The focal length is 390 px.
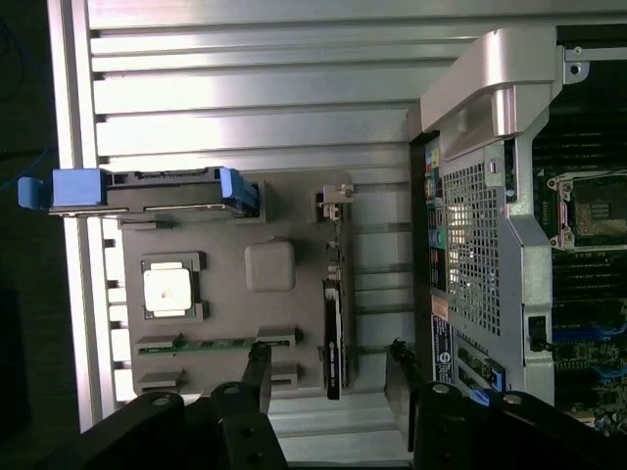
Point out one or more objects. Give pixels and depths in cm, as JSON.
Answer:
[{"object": "tray", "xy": [294, 225], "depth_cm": 36.8}, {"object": "gpu", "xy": [334, 328], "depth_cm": 29.7}]

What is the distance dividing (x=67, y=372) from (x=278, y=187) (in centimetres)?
121.3

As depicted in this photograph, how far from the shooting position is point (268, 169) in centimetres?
37.2

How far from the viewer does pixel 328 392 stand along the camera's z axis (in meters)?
0.303

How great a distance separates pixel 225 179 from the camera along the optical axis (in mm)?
208

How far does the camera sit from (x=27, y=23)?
3.880ft

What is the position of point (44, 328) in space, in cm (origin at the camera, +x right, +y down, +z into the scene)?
(-84.3, 28.0, 120.0)

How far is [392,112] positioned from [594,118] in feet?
0.613

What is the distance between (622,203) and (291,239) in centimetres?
31.5

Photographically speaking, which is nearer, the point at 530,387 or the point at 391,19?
the point at 530,387

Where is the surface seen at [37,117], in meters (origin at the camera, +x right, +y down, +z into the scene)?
(-0.858, -0.379, 1.189)

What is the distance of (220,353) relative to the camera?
0.367 meters

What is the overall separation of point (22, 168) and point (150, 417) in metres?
1.432

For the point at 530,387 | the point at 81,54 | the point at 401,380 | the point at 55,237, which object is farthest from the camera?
the point at 55,237

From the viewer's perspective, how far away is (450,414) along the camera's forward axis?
0.091 m

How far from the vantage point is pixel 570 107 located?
12.94 inches

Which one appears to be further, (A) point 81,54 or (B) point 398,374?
(A) point 81,54

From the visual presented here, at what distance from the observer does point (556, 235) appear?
360 mm
